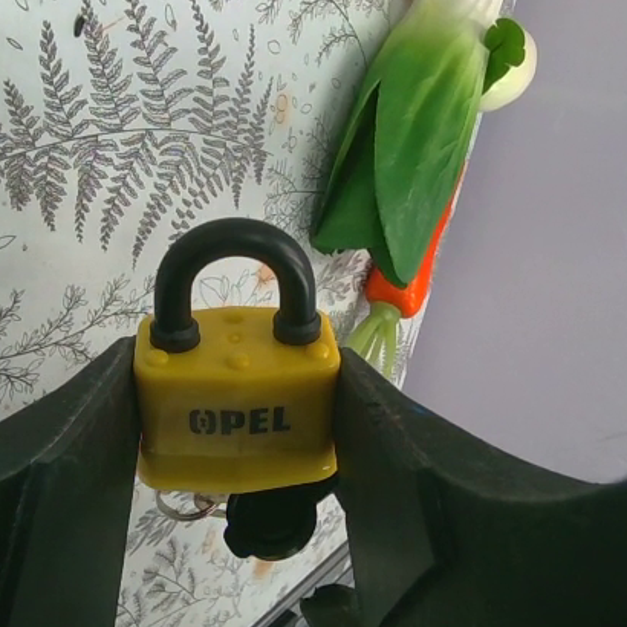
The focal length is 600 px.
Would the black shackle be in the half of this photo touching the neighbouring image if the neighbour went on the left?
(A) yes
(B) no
(A)
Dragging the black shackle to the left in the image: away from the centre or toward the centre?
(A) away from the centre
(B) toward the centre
(A)
